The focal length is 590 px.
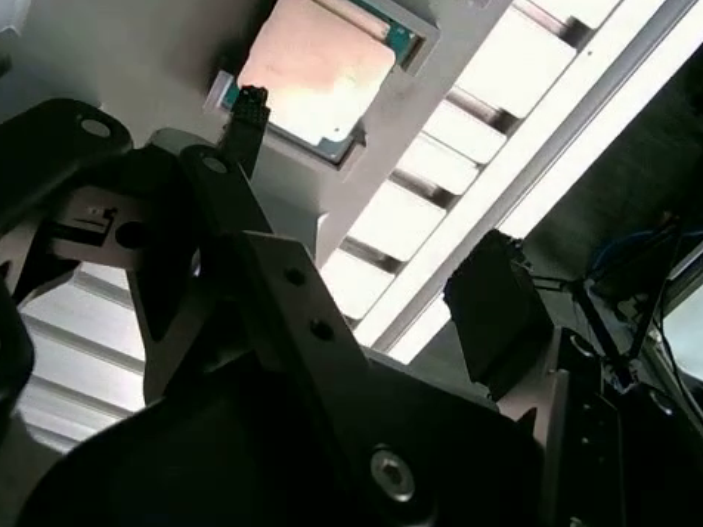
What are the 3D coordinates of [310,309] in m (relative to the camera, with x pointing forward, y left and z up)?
(0.083, 0.006, -0.006)

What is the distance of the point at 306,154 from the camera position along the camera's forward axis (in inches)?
8.31

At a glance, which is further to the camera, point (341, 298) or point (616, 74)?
point (341, 298)

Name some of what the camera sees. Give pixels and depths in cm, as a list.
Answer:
- cpu [312,65]: 18.9 cm

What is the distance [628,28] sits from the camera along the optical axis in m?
0.206

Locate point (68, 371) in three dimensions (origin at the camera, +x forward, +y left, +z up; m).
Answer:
(0.302, 0.147, -0.056)

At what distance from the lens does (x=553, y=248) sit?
1.298 metres

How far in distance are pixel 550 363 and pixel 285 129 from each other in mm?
127

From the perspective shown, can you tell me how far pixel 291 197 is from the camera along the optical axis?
23.6cm

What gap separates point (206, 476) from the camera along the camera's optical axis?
63 mm

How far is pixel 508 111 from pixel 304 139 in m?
0.080

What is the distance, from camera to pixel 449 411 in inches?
3.45

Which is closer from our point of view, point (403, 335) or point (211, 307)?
point (211, 307)

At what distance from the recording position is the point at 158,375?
0.104 meters

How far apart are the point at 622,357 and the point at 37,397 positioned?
927 mm

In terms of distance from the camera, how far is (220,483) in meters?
0.063

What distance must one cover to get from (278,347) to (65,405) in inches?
11.42

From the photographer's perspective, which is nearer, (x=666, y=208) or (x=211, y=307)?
(x=211, y=307)
